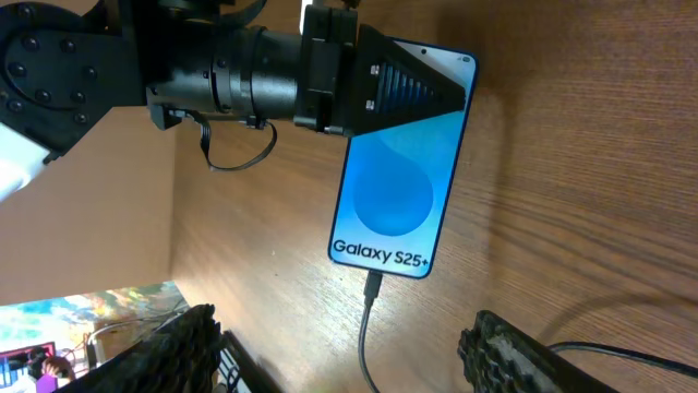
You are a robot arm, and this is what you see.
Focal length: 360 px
Query: Do we move right or left to line up with the phone?
Result: Right.
Query: What's the forward offset of the phone from the fingertips along the tool axis?
Result: 15.8 centimetres.
